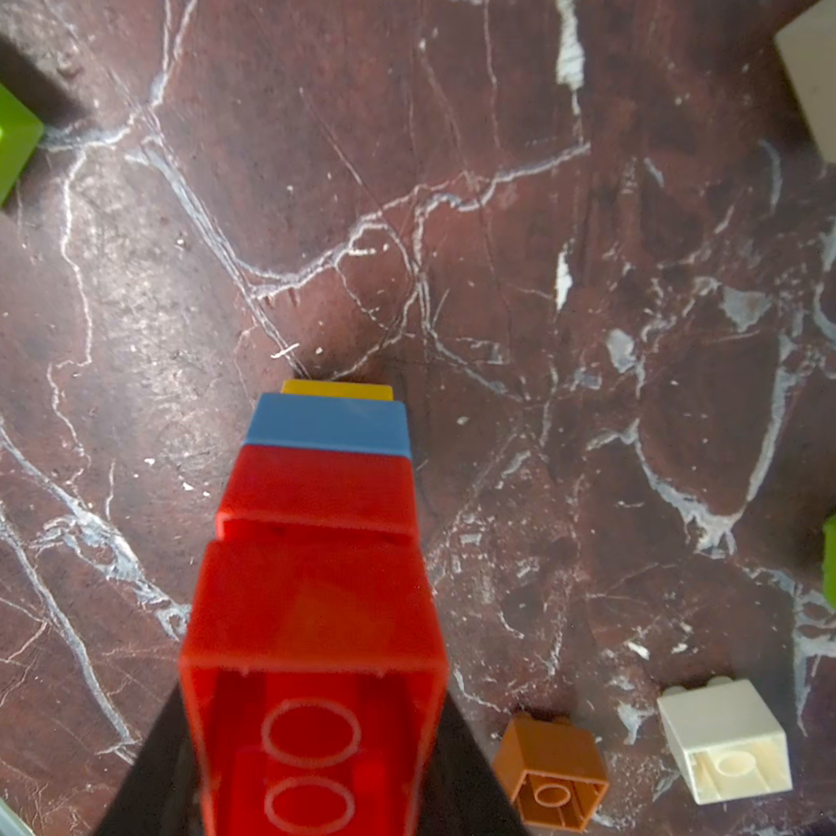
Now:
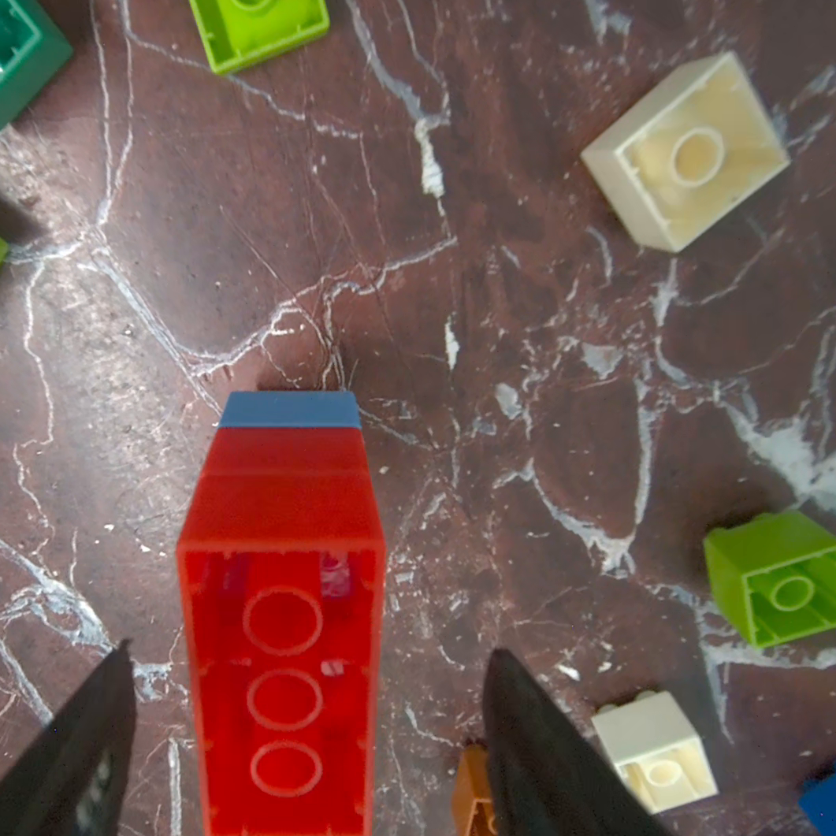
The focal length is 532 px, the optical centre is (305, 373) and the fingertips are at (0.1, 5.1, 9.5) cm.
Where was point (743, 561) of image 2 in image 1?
out of view
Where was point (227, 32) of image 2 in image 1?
out of view
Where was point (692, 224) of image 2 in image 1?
out of view
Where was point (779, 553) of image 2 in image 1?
out of view
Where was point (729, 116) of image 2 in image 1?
out of view
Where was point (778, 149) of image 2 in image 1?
out of view
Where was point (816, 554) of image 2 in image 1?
out of view
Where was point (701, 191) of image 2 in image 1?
out of view
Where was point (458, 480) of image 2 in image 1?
[547, 437]
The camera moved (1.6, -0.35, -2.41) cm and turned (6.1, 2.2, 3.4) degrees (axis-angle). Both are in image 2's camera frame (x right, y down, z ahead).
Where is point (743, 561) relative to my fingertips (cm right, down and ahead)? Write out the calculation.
Same point in image 1: out of view, so can't triangulate
Depth by eye ≈ 17.7 cm
Right of the camera ≈ 14.6 cm
Down from the camera ≈ 5.9 cm
From the fingertips = (right, down, depth) - fingertips = (14.6, 5.9, 17.7) - (0.1, 5.1, 9.5) = (14.5, 0.8, 8.2) cm
Between the fingers? no
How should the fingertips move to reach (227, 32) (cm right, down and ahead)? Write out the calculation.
Same point in image 1: out of view, so can't triangulate
Depth by eye ≈ 13.9 cm
Right of the camera ≈ -2.0 cm
Down from the camera ≈ -8.3 cm
From the fingertips = (right, down, depth) - fingertips = (-2.0, -8.3, 13.9) - (0.1, 5.1, 9.5) = (-2.1, -13.4, 4.4) cm
Between the fingers? no
